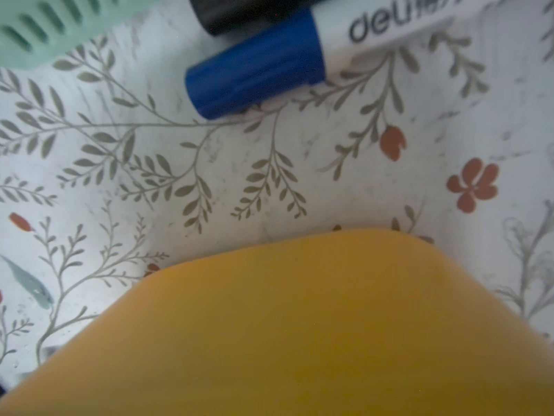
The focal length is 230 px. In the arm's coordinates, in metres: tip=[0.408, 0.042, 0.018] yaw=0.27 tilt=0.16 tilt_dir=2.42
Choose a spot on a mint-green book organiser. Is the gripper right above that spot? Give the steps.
Mint-green book organiser: pixel (17, 32)
Where the gripper would land: (291, 314)
Offset right in the image ~ -0.075 m
Offset up in the image ~ 0.100 m
Image right, in the arm's axes = (cos(yaw), sin(yaw)) = (cos(0.27), sin(0.27)) = (0.964, 0.267)
Image up, in the arm's axes = (-sin(yaw), cos(yaw)) = (-0.267, 0.964)
Move = offset right * image right + offset up * image up = -0.075 * (0.964, 0.267) + 0.100 * (-0.267, 0.964) = (-0.099, 0.076) m
Goal = tip + move = (0.408, 0.042) + (-0.099, 0.076) = (0.309, 0.118) m
Length of the move = sqrt((-0.099)**2 + 0.076**2) = 0.125 m
Lined up (within 0.02 m)? 0.125 >= 0.02, so no
